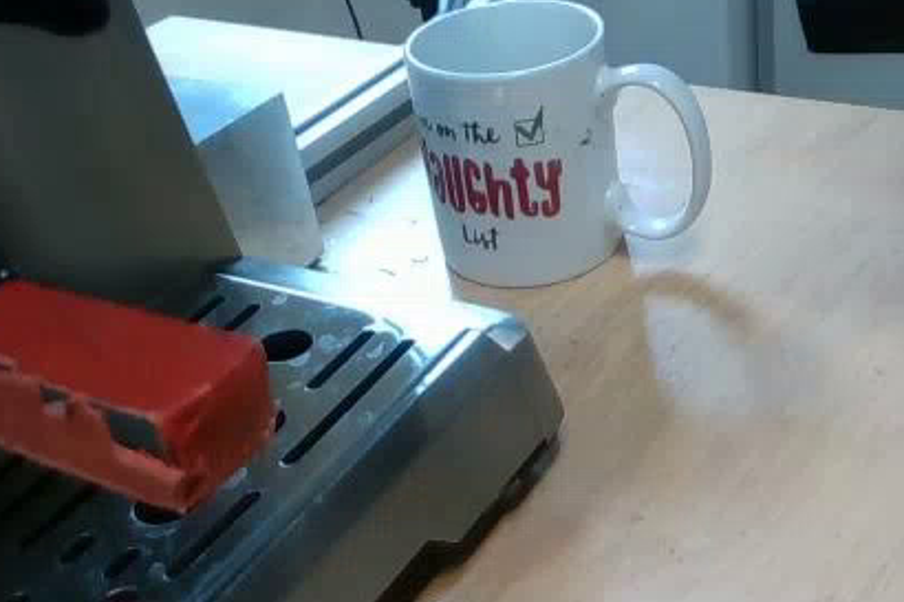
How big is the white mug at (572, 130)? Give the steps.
True size ≈ 11.2 cm
Edge pixels: (427, 162), (698, 104)
Size in the image = √((698 - 427)² + (162 - 104)²) = 277 px
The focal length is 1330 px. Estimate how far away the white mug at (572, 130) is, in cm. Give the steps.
Depth = focal length · true size / size in the image = 1330 · 11.2 / 277 = 53.8 cm
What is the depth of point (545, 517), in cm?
43.9
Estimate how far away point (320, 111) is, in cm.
65.7
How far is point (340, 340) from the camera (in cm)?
43.3
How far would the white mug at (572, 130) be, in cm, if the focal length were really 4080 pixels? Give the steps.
Depth = focal length · true size / size in the image = 4080 · 11.2 / 277 = 165.0 cm
